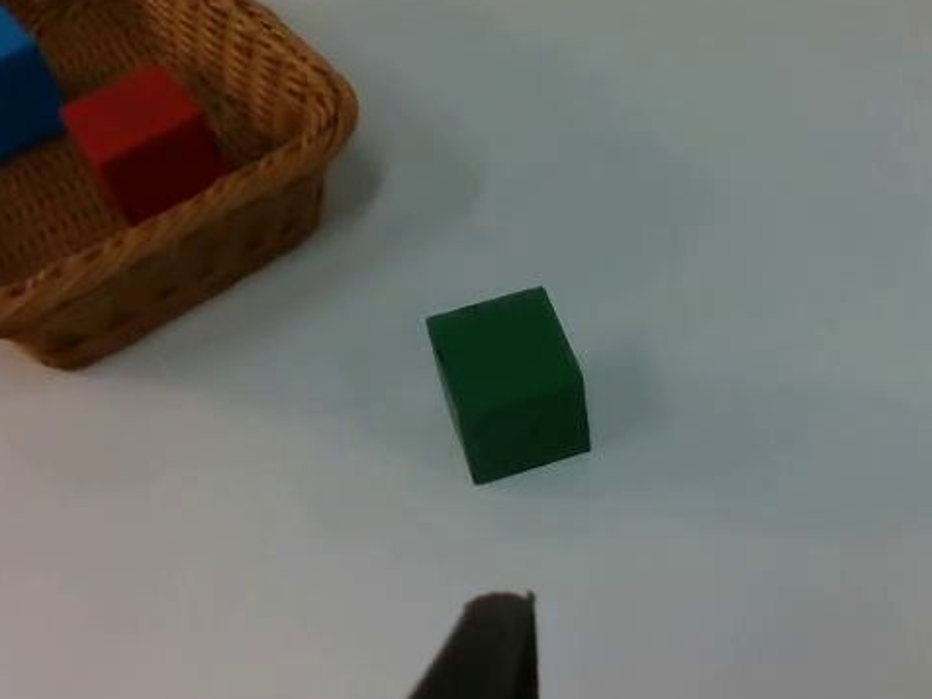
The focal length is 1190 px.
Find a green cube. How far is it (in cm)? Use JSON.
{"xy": [506, 380], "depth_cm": 43.5}
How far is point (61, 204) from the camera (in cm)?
56.6
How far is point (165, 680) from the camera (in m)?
0.418
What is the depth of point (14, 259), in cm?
54.3
